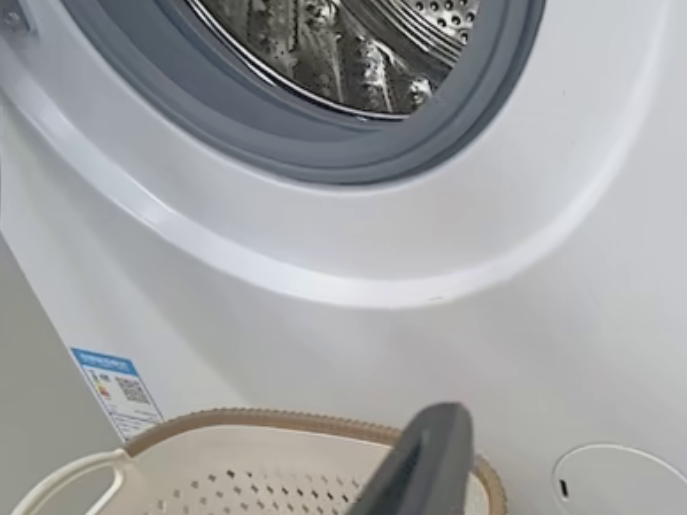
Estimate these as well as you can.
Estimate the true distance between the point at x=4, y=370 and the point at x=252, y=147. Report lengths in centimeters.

57.4

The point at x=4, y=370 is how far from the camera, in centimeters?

102.6

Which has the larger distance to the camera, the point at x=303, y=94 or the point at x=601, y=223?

point at x=303, y=94

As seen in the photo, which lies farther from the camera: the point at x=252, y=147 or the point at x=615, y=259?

point at x=252, y=147

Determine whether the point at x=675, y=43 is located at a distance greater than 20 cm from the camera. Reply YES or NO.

YES.

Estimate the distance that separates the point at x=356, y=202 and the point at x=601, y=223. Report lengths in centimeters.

16.3

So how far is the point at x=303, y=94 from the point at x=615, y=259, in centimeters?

26.3

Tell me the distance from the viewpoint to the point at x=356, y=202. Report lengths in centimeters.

54.1

